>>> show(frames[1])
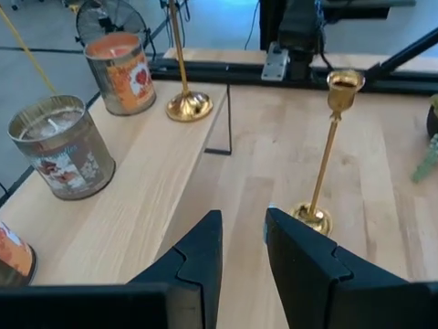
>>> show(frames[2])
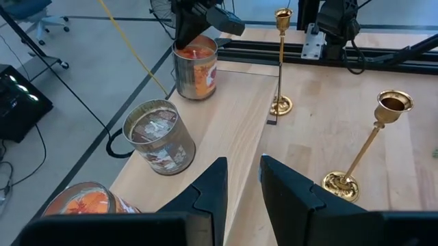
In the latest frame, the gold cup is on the right.
